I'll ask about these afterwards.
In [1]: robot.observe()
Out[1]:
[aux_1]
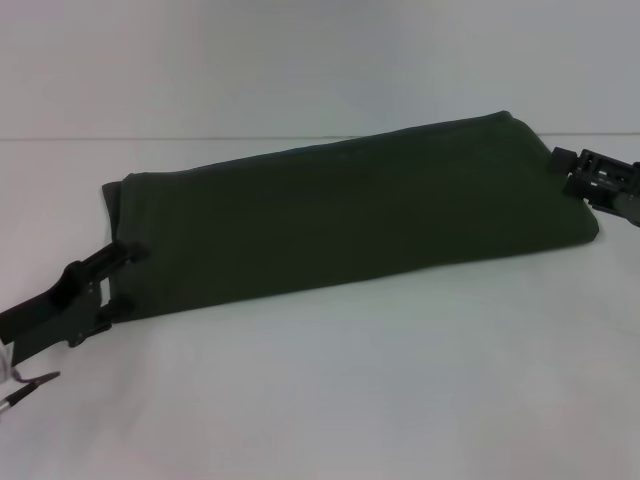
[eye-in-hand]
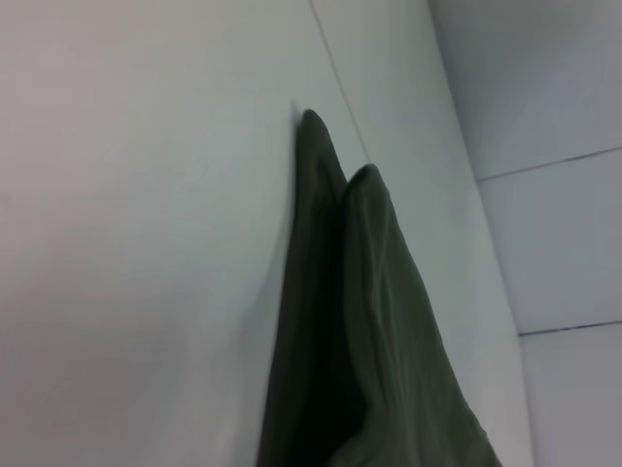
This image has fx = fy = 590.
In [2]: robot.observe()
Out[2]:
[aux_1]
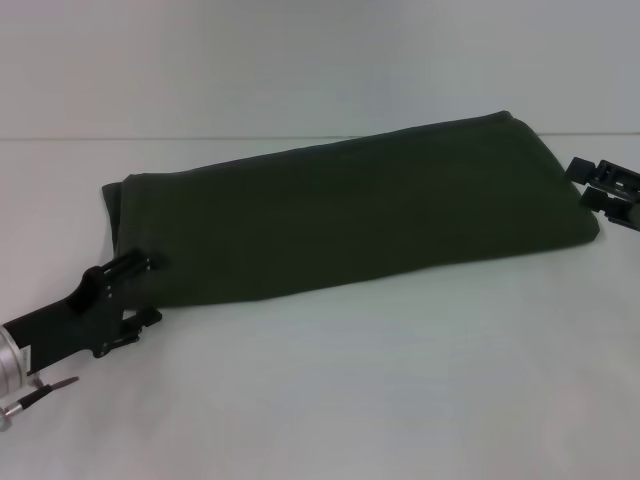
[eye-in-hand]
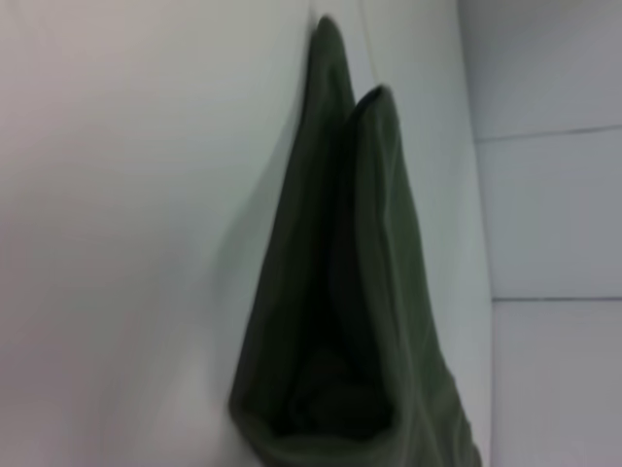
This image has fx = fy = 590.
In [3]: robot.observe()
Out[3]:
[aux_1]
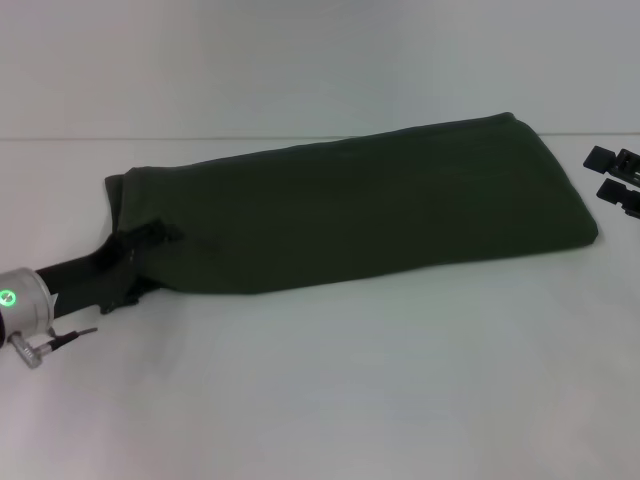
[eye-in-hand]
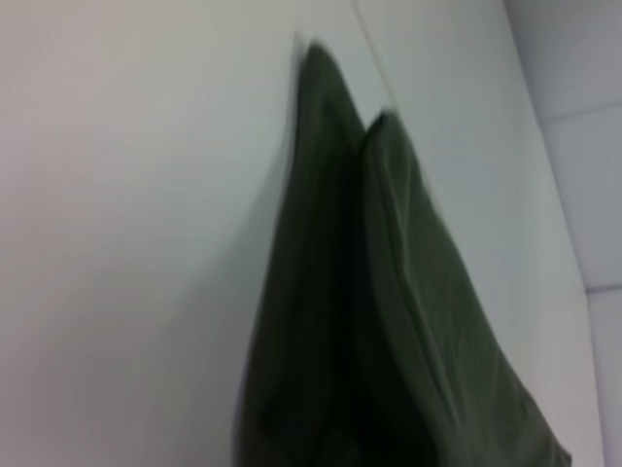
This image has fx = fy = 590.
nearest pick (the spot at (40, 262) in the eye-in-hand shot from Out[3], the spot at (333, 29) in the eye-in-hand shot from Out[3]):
The spot at (40, 262) in the eye-in-hand shot from Out[3]
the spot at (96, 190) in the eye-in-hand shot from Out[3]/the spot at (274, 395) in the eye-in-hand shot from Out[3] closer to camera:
The spot at (96, 190) in the eye-in-hand shot from Out[3]
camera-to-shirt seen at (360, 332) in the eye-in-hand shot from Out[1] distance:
9.1 inches
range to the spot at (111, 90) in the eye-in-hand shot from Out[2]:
5.3 inches
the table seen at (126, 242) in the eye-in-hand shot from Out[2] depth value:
5.4 inches
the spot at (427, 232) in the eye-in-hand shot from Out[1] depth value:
20.9 inches
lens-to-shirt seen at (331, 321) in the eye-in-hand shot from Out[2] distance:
9.4 inches
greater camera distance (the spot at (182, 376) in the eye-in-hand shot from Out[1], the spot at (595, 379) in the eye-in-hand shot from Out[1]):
The spot at (595, 379) in the eye-in-hand shot from Out[1]
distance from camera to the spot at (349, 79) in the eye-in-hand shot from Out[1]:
15.2 inches
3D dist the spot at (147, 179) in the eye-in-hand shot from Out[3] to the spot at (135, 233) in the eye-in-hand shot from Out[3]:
0.6 inches
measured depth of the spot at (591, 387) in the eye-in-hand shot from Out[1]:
42.4 inches
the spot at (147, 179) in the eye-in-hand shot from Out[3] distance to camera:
6.0 inches
